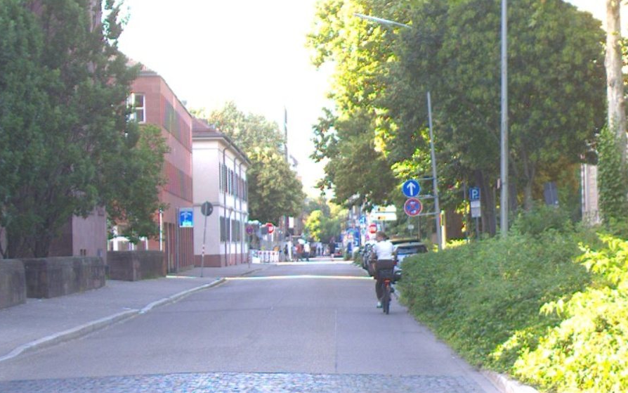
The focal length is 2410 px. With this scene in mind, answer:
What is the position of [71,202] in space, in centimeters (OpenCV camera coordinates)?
(-659, 15, 6546)

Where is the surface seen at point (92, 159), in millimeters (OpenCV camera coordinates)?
(-6458, -1073, 70382)

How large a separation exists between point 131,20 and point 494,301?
130 ft

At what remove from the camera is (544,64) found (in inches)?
2391

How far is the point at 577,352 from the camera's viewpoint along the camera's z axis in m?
23.3

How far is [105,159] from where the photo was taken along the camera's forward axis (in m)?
65.0

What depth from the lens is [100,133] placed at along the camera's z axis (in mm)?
66333

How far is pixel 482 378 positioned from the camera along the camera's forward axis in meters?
25.5

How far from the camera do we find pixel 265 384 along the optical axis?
2386 centimetres

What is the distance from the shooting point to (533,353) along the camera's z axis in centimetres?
2574

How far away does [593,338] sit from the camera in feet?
75.0

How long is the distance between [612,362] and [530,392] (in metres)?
1.63

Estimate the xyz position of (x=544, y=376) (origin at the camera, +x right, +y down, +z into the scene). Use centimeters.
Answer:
(226, 175, 2350)

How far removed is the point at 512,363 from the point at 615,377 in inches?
175

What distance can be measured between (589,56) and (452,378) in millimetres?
35525

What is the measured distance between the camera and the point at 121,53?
69.4m

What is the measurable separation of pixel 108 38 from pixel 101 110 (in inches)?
175
